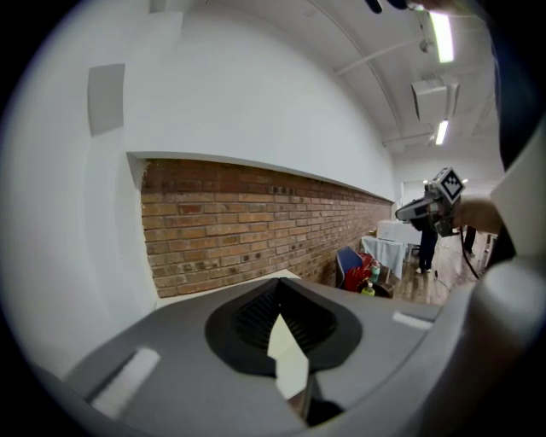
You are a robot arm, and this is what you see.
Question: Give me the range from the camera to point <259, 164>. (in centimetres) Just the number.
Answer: 62.1

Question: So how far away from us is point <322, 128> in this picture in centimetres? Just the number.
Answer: 87.0

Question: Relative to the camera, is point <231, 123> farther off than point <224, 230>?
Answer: No

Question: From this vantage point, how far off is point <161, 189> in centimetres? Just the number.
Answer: 47.3

